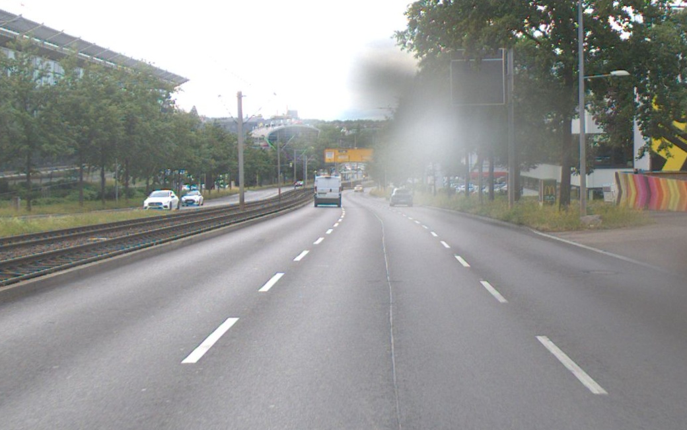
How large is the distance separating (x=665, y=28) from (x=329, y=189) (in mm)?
47896

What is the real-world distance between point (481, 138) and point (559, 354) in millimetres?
52389

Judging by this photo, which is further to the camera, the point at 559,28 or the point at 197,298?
the point at 559,28

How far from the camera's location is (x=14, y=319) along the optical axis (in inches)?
467

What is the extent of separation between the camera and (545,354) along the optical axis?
31.0ft

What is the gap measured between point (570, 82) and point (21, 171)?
48073 mm

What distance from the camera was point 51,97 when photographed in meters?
76.9

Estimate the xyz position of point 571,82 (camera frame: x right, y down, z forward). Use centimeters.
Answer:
(832, -460, 3850)

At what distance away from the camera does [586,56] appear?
36384 millimetres

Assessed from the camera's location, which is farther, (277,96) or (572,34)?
(277,96)

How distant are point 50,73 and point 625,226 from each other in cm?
5558

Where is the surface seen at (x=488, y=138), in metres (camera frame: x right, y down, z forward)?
(7.87, -3.95, 57.58)

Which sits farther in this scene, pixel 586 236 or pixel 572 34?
pixel 572 34

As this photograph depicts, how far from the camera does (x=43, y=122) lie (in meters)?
76.0

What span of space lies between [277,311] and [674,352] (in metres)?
4.89

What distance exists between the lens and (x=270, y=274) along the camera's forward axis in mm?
17638

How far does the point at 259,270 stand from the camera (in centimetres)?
1844

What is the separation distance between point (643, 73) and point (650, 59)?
53 centimetres

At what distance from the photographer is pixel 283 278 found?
671 inches

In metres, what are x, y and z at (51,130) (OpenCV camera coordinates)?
(-21.12, -5.84, 78.14)

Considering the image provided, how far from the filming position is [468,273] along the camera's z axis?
58.9 feet

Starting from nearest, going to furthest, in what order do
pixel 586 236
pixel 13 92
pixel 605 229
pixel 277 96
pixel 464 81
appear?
1. pixel 586 236
2. pixel 605 229
3. pixel 464 81
4. pixel 277 96
5. pixel 13 92

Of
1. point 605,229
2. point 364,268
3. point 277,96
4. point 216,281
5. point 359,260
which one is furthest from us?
point 277,96
